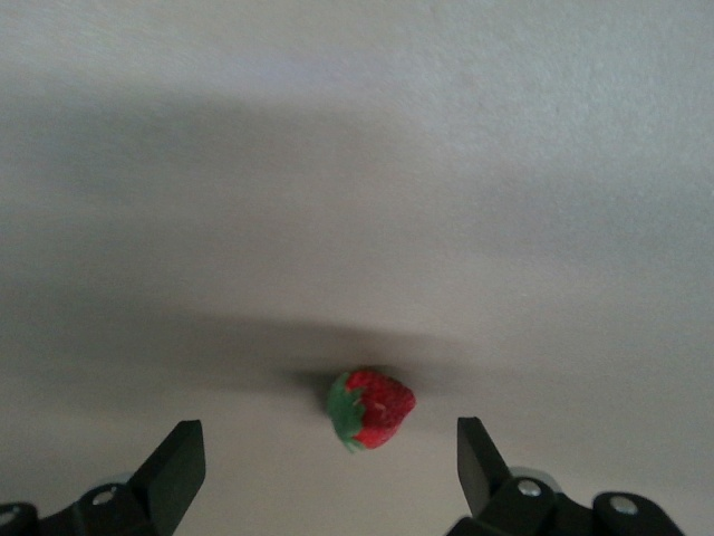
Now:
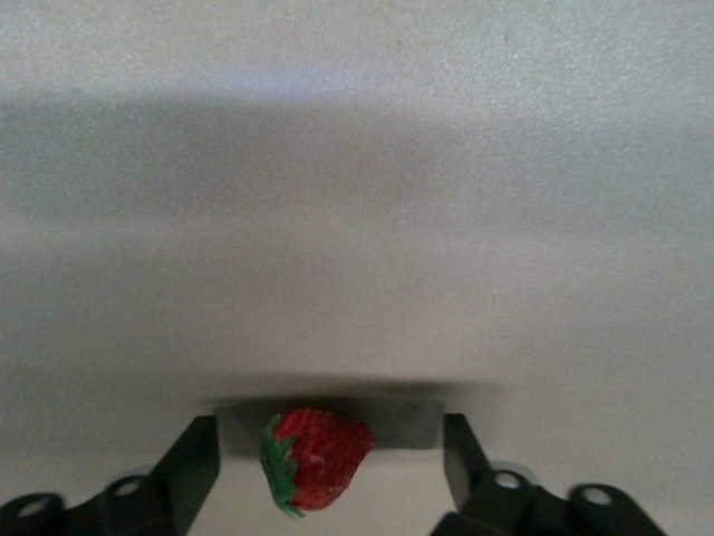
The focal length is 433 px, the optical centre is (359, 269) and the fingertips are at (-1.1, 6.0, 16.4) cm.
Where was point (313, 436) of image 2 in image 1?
[376, 390]
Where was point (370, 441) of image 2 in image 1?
[413, 402]
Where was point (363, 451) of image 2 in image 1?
[409, 408]
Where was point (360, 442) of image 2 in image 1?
[408, 401]
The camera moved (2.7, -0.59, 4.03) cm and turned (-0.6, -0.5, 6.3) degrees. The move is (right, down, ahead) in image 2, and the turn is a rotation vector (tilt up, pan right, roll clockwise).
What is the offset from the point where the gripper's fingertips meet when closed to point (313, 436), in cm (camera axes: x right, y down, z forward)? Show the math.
Match in image 1: (376, 390)
Lens distortion: small
Corrected for the turn = (376, 390) rotated by (0.6, 0.5, -6.3) degrees = (393, 382)
Shift in x = 393 − 313 = 80 px
Pixels from centre = 393 − 359 = 34 px
Depth = (focal length × move right − pixels from centre × move ahead) / shift = (433 × 2.7 − 34 × 4.03) / 80 = (1169.1 − 137.02) / 80 = 1032.08 / 80 = 12.9 cm
Right of the camera = (x − centre x) × depth / focal length = (313 − 359) × 12.9 / 433 = -1.4 cm
Down from the camera = (y − centre y) × depth / focal length = (436 − 269) × 12.9 / 433 = 5.0 cm
Offset = (right, down, depth) − fingertips = (-1.4, 5.0, 12.9) − (-1.1, 6.0, 16.4) = (-0.3, -1.0, -3.5) cm
Would the fingertips close on that exact spot? maybe
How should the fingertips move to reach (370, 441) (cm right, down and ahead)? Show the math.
Match in image 1: (413, 402)
Lens distortion: small
Corrected for the turn = (413, 402) rotated by (0.6, 0.5, -6.3) degrees = (431, 390)
Shift in x = 431 − 370 = 61 px
Pixels from centre = 431 − 359 = 72 px
Depth = (focal length × move right − pixels from centre × move ahead) / shift = (433 × 2.7 − 72 × 4.03) / 61 = (1169.1 − 290.16) / 61 = 878.94 / 61 = 14.4 cm
Right of the camera = (x − centre x) × depth / focal length = (370 − 359) × 14.4 / 433 = 0.4 cm
Down from the camera = (y − centre y) × depth / focal length = (441 − 269) × 14.4 / 433 = 5.7 cm
Offset = (right, down, depth) − fingertips = (0.4, 5.7, 14.4) − (-1.1, 6.0, 16.4) = (1.5, -0.3, -2.0) cm
Would the fingertips close on that exact spot? yes
